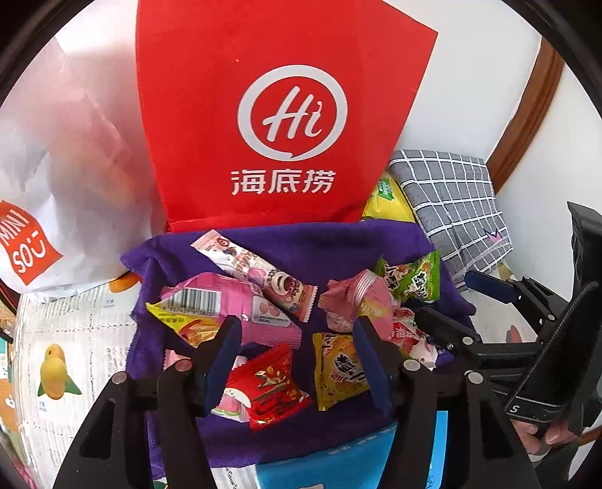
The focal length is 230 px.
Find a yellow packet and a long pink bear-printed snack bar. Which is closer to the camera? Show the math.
Yellow packet: at (387, 202), depth ~ 28.7 cm
Long pink bear-printed snack bar: at (283, 289), depth ~ 21.2 cm
Compare the depths: 21.2 < 28.7
Closer to the camera: long pink bear-printed snack bar
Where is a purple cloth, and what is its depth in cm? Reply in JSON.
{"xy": [316, 253], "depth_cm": 25.9}
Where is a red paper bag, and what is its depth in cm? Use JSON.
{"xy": [277, 107], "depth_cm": 13.9}
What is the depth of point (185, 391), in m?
0.064
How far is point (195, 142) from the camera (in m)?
0.144
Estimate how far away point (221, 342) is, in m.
0.090
